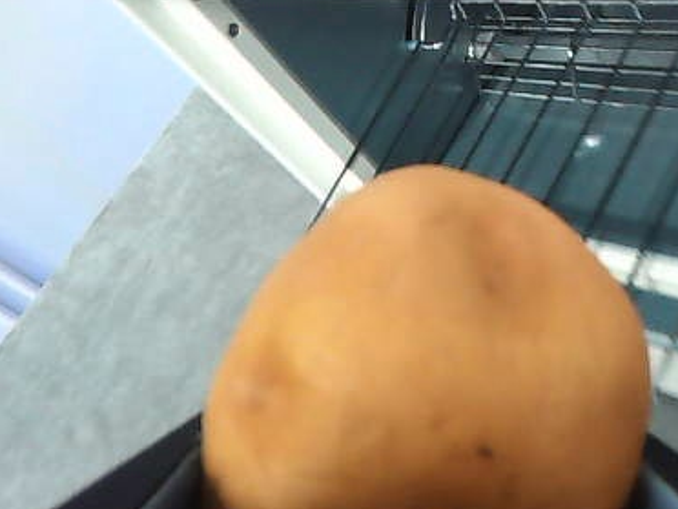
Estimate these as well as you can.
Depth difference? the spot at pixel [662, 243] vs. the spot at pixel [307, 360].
In this image, the spot at pixel [662, 243] is behind the spot at pixel [307, 360] by roughly 19.7 cm.

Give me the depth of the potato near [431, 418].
From the lens, the potato near [431, 418] is about 8.7 cm away.

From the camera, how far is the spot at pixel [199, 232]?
The spot at pixel [199, 232] has a depth from the camera of 53.6 cm.

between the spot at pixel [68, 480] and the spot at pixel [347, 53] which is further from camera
Between the spot at pixel [68, 480] and the spot at pixel [347, 53], the more distant from the lens is the spot at pixel [68, 480].

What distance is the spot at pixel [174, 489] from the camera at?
In camera coordinates, the spot at pixel [174, 489] has a depth of 10.4 cm.

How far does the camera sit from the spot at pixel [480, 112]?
From the lens, the spot at pixel [480, 112] is about 38.1 cm away.

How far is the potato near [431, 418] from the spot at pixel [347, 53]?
The direct distance between the potato near [431, 418] and the spot at pixel [347, 53] works out to 30.2 cm.

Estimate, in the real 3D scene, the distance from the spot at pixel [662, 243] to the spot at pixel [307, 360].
Between the spot at pixel [662, 243] and the spot at pixel [307, 360], the distance is 23.2 cm.

